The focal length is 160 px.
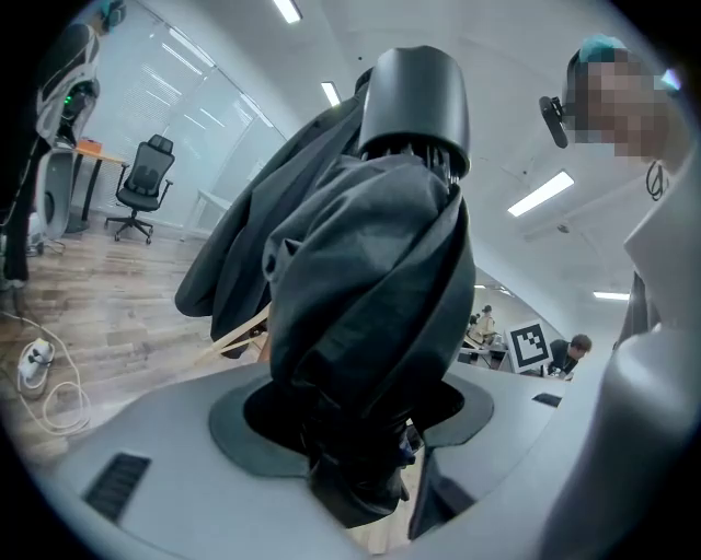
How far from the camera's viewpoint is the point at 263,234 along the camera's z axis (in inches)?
12.87

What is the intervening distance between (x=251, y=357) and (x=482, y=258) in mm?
4044

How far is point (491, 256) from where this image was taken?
286.0 cm

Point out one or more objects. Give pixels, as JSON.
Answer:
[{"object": "umbrella", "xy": [372, 263]}]

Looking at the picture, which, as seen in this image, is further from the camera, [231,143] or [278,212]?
[231,143]

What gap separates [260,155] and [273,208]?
358.7cm

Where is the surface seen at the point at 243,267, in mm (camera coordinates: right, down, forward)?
(-242, -24, 335)

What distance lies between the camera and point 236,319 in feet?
1.21

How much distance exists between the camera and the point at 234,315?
365mm

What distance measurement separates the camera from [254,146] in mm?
2350

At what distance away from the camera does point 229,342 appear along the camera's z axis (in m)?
0.34

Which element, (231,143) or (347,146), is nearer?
(347,146)

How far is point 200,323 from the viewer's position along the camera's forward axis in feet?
3.24

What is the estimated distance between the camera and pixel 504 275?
110.36 inches

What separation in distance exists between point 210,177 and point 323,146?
317.1 centimetres

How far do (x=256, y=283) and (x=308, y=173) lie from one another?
29.0 centimetres

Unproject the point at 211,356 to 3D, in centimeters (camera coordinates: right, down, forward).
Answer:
(-31.5, 17.7, 28.8)

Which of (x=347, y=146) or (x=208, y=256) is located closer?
(x=208, y=256)
